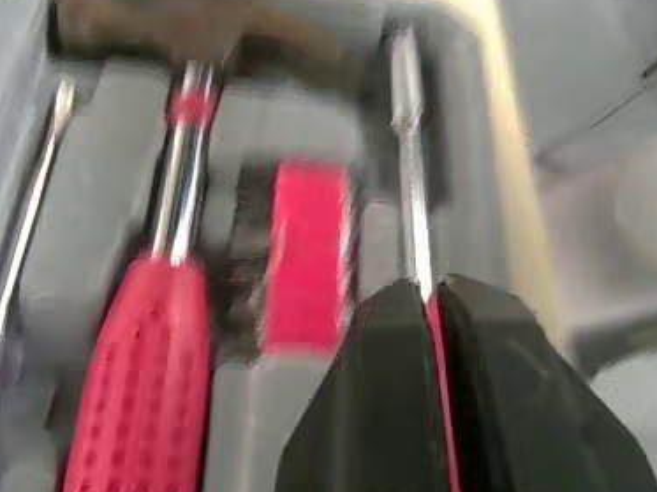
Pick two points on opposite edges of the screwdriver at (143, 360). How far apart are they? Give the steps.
Real span ≈ 2.1 cm
Endpoints: (94, 353), (209, 371)
Apparent span = √((209 - 94)² + (371 - 353)²) = 116 px
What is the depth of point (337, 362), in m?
0.07
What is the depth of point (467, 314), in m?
0.08
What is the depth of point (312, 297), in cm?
14.0
